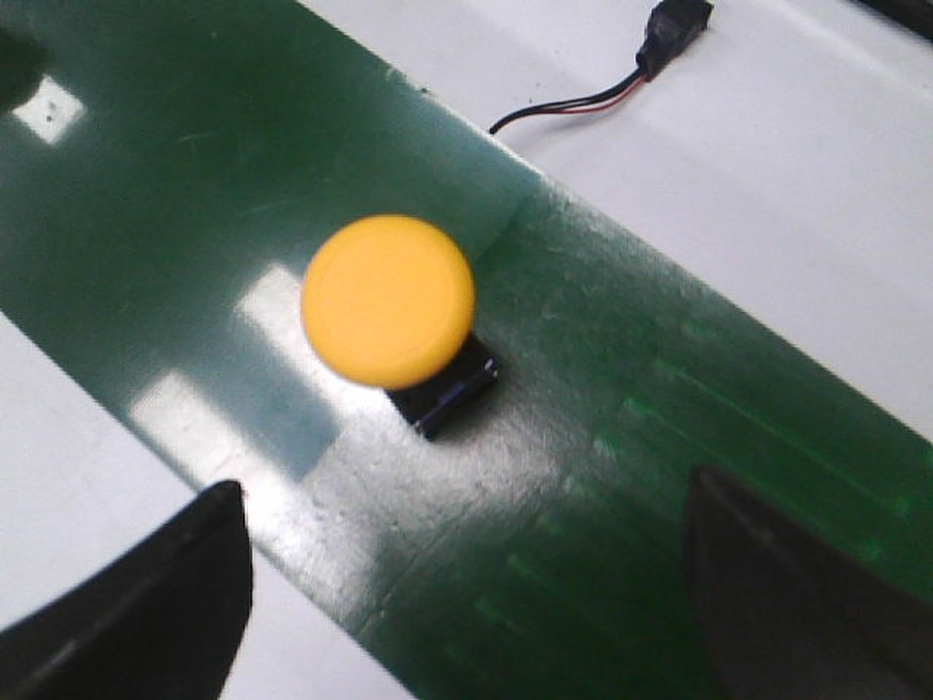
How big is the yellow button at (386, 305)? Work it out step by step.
Actual span ≈ 3.7 cm
Edge pixels: (371, 384), (405, 216)
Span in pixels = √((405 - 371)² + (384 - 216)²) = 171 px
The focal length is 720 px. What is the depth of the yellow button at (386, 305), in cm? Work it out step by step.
Distance = focal length × actual span / span in pixels = 720 × 3.7 / 171 = 15.6 cm
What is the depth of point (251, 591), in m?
0.116
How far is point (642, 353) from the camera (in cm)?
21.8
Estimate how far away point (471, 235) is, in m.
0.233
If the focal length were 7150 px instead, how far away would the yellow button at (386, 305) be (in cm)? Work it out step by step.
Distance = focal length × actual span / span in pixels = 7150 × 3.7 / 171 = 154.7 cm
